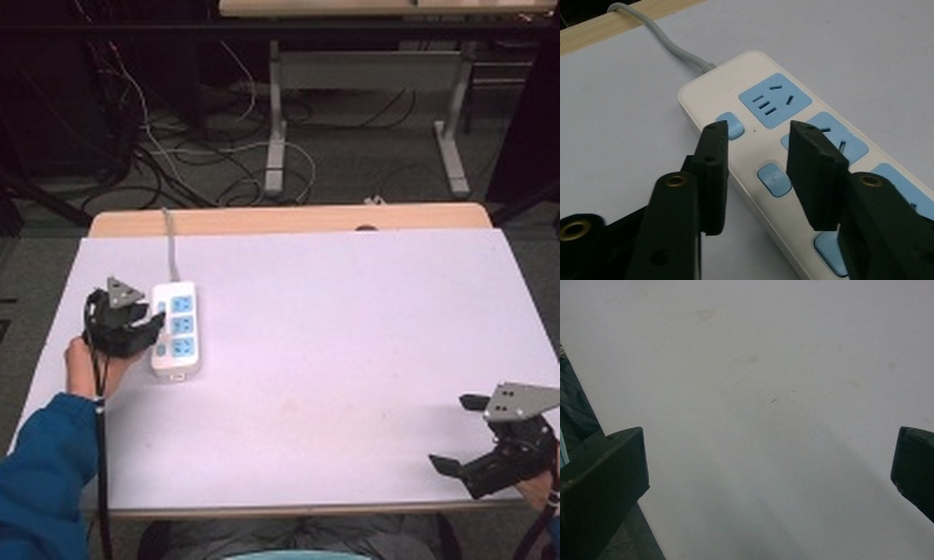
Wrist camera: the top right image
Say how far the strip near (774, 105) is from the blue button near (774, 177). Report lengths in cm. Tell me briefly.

That's roughly 4.7 cm.

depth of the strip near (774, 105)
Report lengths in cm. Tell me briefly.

Close to 15.2 cm.

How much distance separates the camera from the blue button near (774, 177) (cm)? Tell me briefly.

I'd estimate 12.8 cm.

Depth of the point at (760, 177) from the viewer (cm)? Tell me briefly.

Looks like 12.9 cm.

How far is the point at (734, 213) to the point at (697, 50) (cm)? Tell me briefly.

approx 15.6 cm

